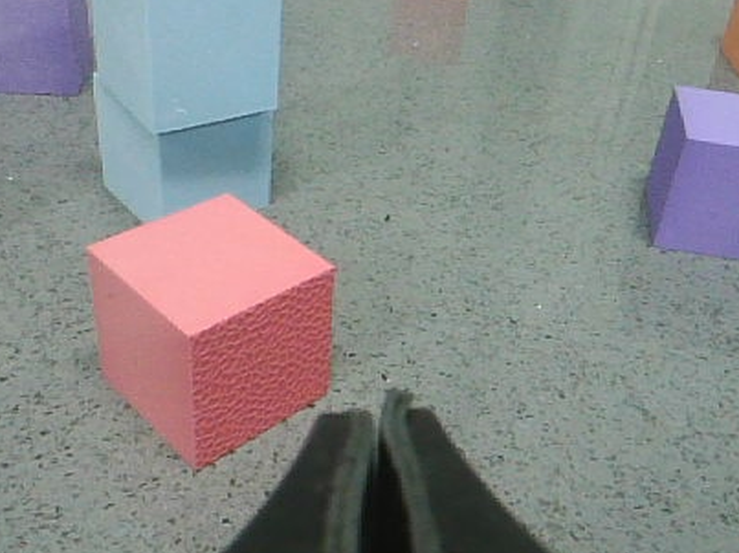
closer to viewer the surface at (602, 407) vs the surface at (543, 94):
surface at (602, 407)
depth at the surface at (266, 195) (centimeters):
44.5
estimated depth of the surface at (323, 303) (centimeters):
31.3
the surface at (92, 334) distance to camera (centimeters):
36.0
